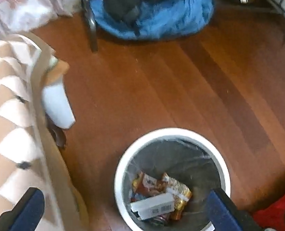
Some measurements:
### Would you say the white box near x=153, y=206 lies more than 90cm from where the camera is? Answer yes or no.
No.

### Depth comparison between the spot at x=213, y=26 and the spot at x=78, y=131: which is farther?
The spot at x=213, y=26.

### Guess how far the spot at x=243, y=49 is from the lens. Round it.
103cm.

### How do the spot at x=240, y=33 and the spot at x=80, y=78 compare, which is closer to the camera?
The spot at x=80, y=78.

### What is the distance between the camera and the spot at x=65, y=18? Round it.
102cm.

